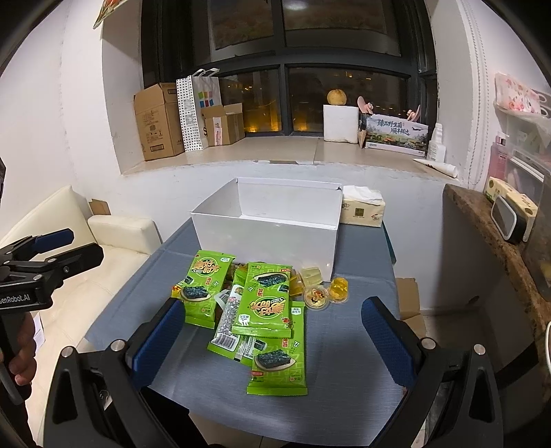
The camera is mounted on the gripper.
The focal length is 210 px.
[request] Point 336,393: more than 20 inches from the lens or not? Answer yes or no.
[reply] No.
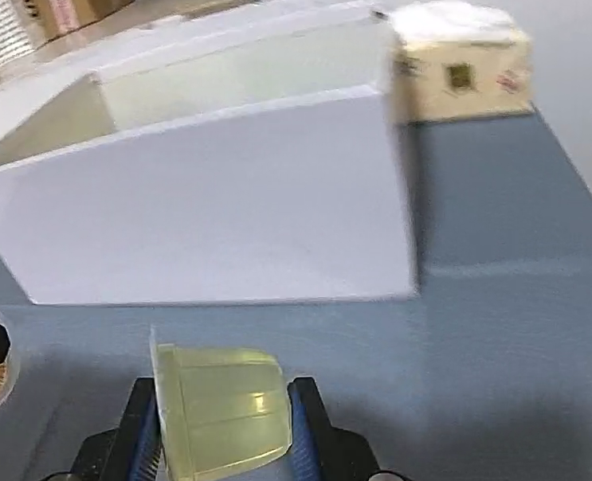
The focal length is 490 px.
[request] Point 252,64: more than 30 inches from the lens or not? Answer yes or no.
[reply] No.
